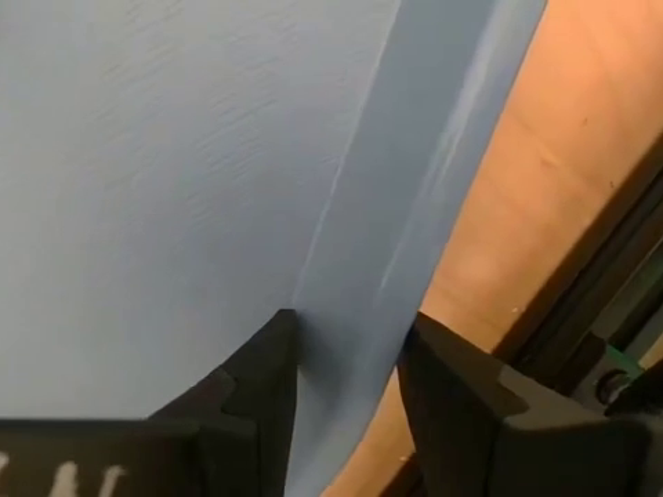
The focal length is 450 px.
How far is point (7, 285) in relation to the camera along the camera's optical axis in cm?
10.3

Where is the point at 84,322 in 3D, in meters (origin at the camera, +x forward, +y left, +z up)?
(0.110, 0.064, -0.019)

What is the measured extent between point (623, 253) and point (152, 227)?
0.124 meters

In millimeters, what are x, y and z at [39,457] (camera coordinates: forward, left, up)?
(34, 24, -17)

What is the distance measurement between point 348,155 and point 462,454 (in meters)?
0.074

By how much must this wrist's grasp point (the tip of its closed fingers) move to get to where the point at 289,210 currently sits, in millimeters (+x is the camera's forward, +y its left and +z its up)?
(7, 13, 29)

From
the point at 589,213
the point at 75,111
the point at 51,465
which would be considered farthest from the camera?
the point at 589,213

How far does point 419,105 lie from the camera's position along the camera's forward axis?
106 millimetres

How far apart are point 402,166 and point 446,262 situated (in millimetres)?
33

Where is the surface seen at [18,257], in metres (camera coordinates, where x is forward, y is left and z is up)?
(0.103, 0.077, -0.002)

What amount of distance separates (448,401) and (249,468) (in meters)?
0.034

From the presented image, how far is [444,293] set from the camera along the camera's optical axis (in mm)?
127

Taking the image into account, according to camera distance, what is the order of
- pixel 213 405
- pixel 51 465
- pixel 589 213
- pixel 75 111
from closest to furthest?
pixel 51 465 < pixel 213 405 < pixel 75 111 < pixel 589 213

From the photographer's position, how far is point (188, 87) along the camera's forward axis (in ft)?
0.338

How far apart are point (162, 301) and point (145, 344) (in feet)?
0.041

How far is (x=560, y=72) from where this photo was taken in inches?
4.73

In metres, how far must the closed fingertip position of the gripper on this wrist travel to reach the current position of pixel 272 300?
0.022

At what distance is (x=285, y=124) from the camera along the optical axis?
0.111 m

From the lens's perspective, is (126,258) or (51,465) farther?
(126,258)

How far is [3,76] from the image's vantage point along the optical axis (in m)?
0.093

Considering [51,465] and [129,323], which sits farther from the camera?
[129,323]

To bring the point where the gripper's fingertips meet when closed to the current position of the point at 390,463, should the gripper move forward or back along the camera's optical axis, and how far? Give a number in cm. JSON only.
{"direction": "forward", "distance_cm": 2.5}

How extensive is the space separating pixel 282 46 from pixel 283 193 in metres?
0.036

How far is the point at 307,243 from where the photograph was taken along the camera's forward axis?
12.0cm

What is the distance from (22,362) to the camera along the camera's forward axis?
0.352ft

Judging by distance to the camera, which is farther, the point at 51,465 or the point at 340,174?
the point at 340,174

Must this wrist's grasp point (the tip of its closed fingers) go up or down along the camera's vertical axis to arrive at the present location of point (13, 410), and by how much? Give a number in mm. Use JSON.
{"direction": "down", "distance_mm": 24}
